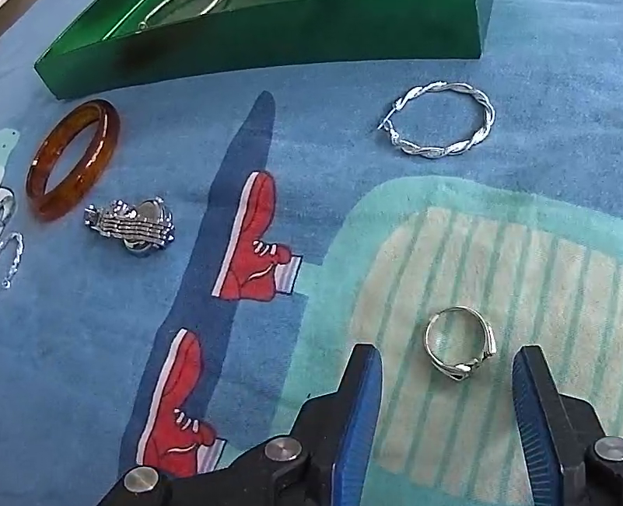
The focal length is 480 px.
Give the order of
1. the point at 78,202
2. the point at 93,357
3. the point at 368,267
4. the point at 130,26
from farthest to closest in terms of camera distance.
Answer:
1. the point at 130,26
2. the point at 78,202
3. the point at 93,357
4. the point at 368,267

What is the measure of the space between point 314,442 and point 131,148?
0.196 meters

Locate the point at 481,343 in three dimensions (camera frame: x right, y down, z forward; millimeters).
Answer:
(44, 25, 120)

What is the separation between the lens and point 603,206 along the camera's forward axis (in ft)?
0.404

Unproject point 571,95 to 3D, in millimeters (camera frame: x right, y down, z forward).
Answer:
(93, -59, 150)

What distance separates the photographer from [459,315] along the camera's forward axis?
0.415 feet

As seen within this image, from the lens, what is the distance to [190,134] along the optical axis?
0.213 meters

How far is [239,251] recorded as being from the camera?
16.8 centimetres

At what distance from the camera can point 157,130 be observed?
228 millimetres

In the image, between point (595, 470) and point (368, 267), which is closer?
point (595, 470)

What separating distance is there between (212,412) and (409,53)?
0.157 meters

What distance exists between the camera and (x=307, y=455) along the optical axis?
0.075 metres

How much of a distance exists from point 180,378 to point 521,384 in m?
0.107

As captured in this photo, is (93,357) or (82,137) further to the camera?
(82,137)

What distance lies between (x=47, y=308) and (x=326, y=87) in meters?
0.162

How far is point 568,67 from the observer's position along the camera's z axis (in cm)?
15.7

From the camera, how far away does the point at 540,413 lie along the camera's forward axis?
77mm

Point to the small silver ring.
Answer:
(459, 344)
